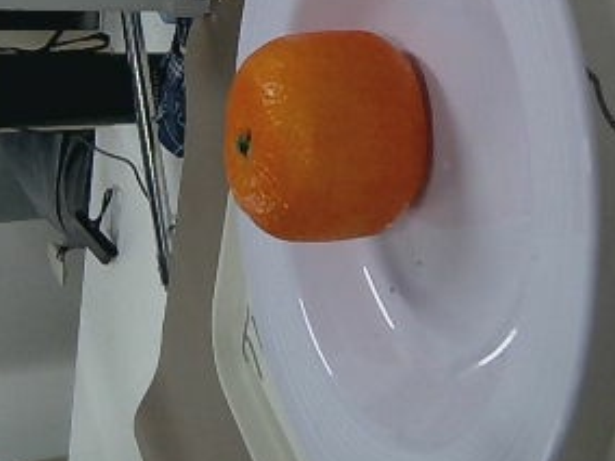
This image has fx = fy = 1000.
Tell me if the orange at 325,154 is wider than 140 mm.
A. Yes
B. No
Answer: B. No
